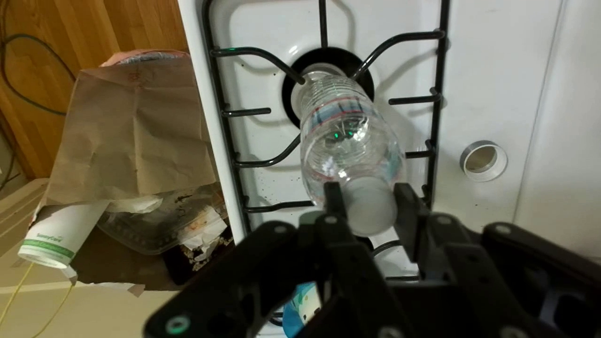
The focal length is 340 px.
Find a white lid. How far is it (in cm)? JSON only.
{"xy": [368, 196], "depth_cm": 15.9}
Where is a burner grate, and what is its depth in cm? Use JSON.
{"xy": [218, 52], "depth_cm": 32.7}
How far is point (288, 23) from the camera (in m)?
0.345
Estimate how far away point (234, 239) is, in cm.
44.7
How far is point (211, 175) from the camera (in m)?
0.533
